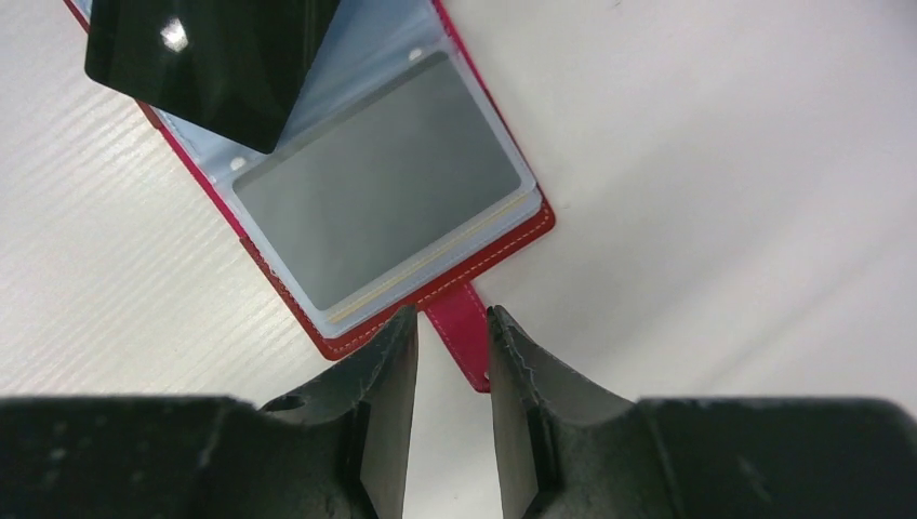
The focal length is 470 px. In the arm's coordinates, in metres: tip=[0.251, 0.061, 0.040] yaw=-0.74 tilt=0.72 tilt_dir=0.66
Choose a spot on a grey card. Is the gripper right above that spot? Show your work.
Grey card: at (379, 221)
Where the gripper would land: (441, 293)
Gap right in the image ≈ -0.023 m
Gap up in the image ≈ 0.028 m
Image right, in the arm's axes = (cos(yaw), sin(yaw)) = (cos(-0.74), sin(-0.74)) = (0.738, -0.674)
Image up, in the arm's axes = (-sin(yaw), cos(yaw)) = (0.674, 0.738)
Move = gap right × image right + gap up × image up = -0.023 × (0.738, -0.674) + 0.028 × (0.674, 0.738) = (0.002, 0.036) m
New position = tip + move = (0.251, 0.061) + (0.002, 0.036) = (0.253, 0.097) m
Distance to move = √(0.002² + 0.036²) = 0.036 m
Lined up (within 0.02 m)? 0.036 ≥ 0.02, so no
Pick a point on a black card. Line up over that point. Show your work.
Black card: at (204, 64)
Where the gripper would land: (441, 293)
Gap right in the image ≈ -0.071 m
Gap up in the image ≈ 0.075 m
Image right, in the arm's axes = (cos(yaw), sin(yaw)) = (cos(-0.74), sin(-0.74)) = (0.738, -0.674)
Image up, in the arm's axes = (-sin(yaw), cos(yaw)) = (0.674, 0.738)
Move = gap right × image right + gap up × image up = -0.071 × (0.738, -0.674) + 0.075 × (0.674, 0.738) = (-0.002, 0.103) m
New position = tip + move = (0.251, 0.061) + (-0.002, 0.103) = (0.249, 0.164) m
Distance to move = √((-0.002)² + 0.103²) = 0.103 m
Lined up before the move (within 0.02 m)? 0.103 ≥ 0.02, so no
